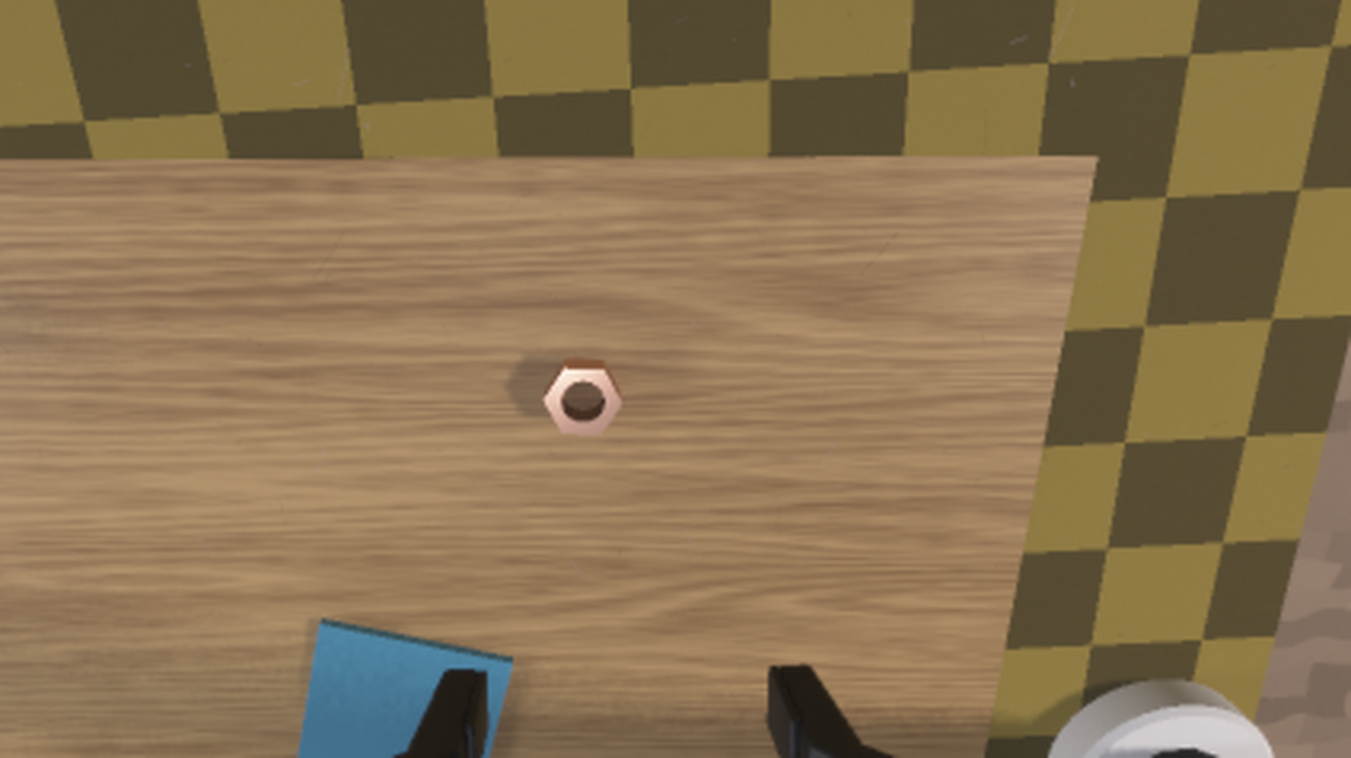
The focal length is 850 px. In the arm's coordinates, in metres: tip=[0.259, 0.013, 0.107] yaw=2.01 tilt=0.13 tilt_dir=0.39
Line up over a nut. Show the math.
Nut: at (594, 415)
Where the gripper would land: (609, 398)
Error right in the picture ≈ -0.005 m
Error up in the picture ≈ -0.009 m
Picture right, in the arm's axes = (cos(yaw), sin(yaw)) = (cos(2.01), sin(2.01)) = (-0.425, 0.905)
Picture up, in the arm's axes = (-sin(yaw), cos(yaw)) = (-0.905, -0.425)
Move = error right × picture right + error up × picture up = -0.005 × (-0.425, 0.905) + (-0.009) × (-0.905, -0.425) = (0.010, -0.001) m
Goal = tip + move = (0.259, 0.013) + (0.010, -0.001) = (0.269, 0.012) m
Distance to move = √(0.010² + (-0.001)²) = 0.010 m
Lined up before the move (within 0.02 m)? 0.010 < 0.02, so yes
